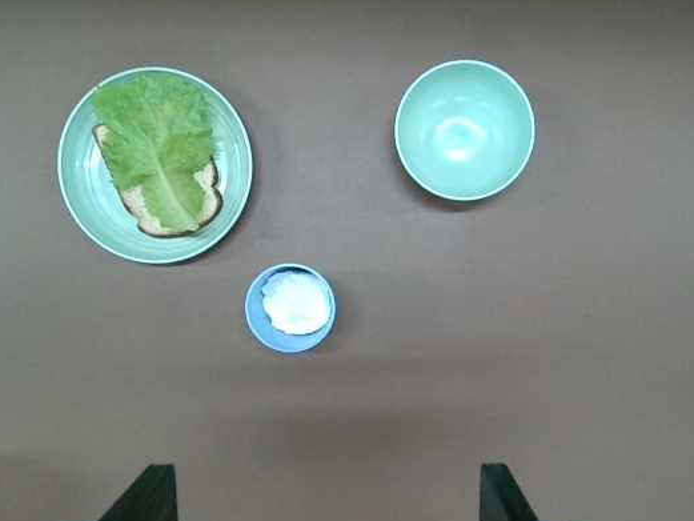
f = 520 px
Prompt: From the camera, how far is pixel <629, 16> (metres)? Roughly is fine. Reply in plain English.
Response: The estimated depth of pixel <629, 16> from the camera is 0.54 m.

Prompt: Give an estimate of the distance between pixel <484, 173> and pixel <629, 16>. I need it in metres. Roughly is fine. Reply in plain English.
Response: From pixel <484, 173> to pixel <629, 16> it is 0.23 m.

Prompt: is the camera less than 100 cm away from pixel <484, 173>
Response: Yes.

